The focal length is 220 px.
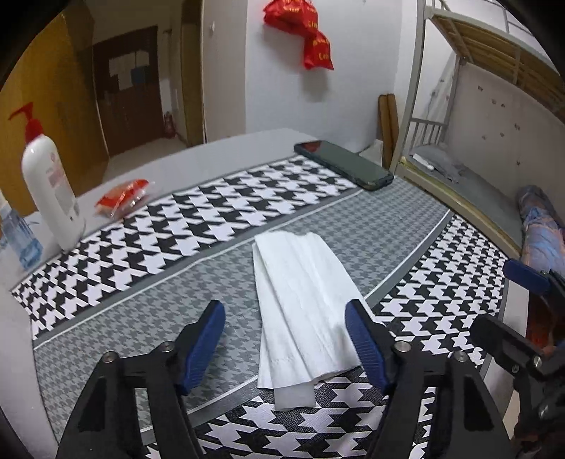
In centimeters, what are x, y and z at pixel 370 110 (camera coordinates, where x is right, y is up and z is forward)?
(77.9, 122.6, 158.2)

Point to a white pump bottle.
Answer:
(49, 180)

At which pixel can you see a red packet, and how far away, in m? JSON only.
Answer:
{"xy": [122, 198], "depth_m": 0.207}

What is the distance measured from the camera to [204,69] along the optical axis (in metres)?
1.238

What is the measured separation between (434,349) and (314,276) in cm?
11.3

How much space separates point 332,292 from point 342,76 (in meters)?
1.705

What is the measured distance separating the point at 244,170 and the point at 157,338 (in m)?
0.245

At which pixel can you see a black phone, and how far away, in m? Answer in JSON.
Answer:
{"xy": [344, 164], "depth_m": 0.301}

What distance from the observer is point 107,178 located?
6.254 feet

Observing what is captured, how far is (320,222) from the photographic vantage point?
0.218 m

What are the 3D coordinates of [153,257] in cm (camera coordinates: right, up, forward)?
(-12.2, -1.1, 17.5)

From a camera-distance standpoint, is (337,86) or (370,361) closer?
(370,361)

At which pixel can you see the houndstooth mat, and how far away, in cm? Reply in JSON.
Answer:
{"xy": [212, 212], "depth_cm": 22.4}

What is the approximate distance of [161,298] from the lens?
14.7cm

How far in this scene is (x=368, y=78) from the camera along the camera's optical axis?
1323 mm

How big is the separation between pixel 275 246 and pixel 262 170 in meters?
0.171

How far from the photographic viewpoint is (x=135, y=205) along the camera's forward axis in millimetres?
231

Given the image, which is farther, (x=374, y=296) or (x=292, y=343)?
(x=374, y=296)

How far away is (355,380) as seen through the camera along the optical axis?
4.42 inches

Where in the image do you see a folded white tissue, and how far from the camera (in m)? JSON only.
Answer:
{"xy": [304, 303], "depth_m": 0.135}

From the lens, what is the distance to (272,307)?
0.441ft

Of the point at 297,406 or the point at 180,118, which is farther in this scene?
the point at 180,118
